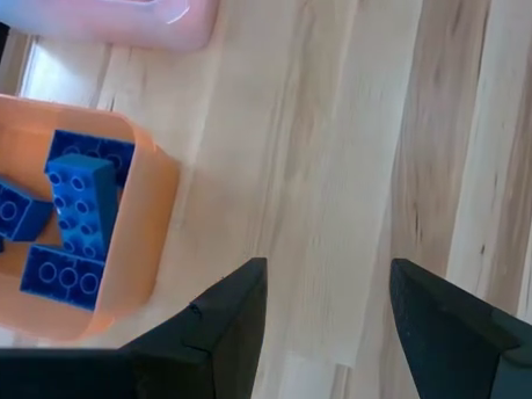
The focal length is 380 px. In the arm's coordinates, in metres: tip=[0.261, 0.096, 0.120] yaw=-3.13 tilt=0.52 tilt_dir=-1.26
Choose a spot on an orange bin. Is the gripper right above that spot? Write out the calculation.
Orange bin: pixel (153, 220)
Spot straight below the gripper: (352, 271)
Gap right in the image ~ -0.124 m
Gap up in the image ~ 0.031 m
Image right, in the arm's axes = (cos(yaw), sin(yaw)) = (cos(-3.13), sin(-3.13)) = (-1.000, -0.012)
Image up, in the arm's axes = (-sin(yaw), cos(yaw)) = (0.012, -1.000)
Move = gap right * image right + gap up * image up = -0.124 * (-1.000, -0.012) + 0.031 * (0.012, -1.000) = (0.124, -0.030) m
Target = tip + move = (0.261, 0.096) + (0.124, -0.030) = (0.385, 0.066) m
Distance to move = sqrt(0.124**2 + (-0.030)**2) = 0.128 m
Lined up (within 0.02 m)? 0.128 >= 0.02, so no
